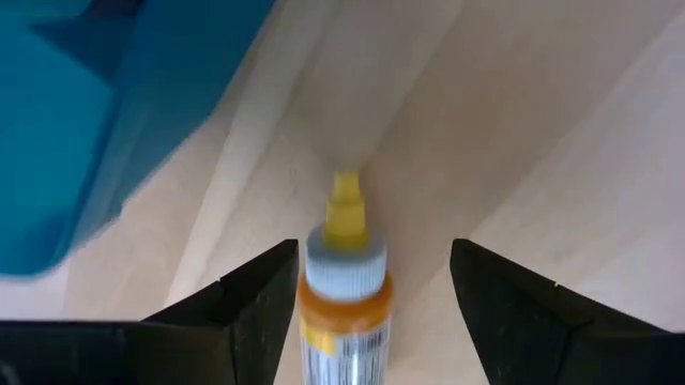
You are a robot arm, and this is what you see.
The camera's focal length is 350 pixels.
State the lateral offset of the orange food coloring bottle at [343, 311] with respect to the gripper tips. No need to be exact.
Roughly 0.01 m to the left.
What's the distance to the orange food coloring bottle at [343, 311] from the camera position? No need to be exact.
That's 0.11 m.
